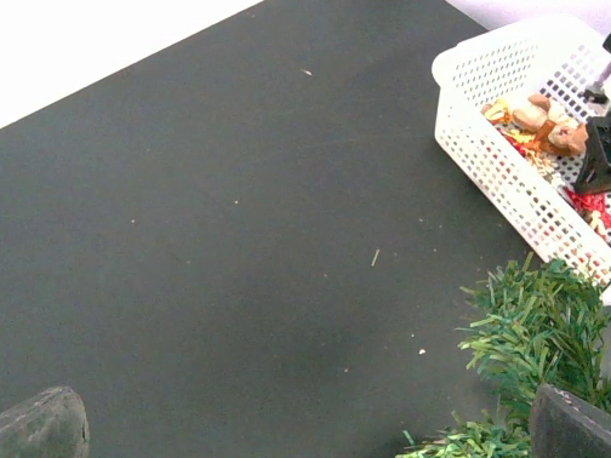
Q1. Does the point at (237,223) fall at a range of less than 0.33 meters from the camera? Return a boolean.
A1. False

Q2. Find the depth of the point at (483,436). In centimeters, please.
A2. 21.0

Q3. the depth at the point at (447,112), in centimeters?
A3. 53.9

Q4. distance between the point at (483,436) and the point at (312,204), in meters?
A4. 0.345

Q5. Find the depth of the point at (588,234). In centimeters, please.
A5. 43.3

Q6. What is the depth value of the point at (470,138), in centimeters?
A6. 52.6

